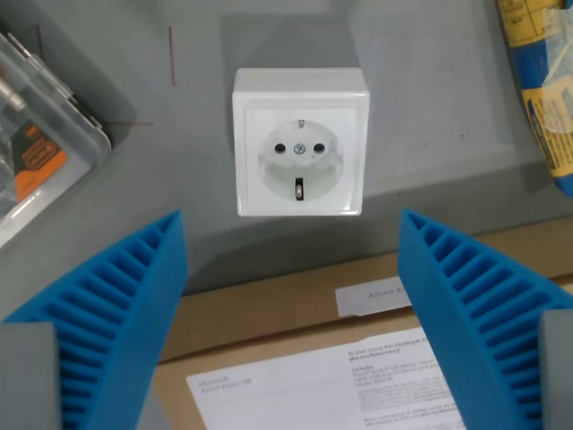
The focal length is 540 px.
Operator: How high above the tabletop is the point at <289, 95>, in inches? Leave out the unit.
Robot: 1.9
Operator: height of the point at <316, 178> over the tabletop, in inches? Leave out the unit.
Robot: 1.6
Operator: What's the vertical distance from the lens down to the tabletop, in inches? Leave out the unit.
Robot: 11.2
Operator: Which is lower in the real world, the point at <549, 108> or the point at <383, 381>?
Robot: point at <549, 108>
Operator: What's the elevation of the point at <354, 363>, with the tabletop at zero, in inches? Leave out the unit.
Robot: 2.5
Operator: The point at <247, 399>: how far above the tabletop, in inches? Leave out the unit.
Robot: 2.5
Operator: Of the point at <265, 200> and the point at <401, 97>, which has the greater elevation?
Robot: point at <265, 200>
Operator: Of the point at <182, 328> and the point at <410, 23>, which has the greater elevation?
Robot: point at <182, 328>
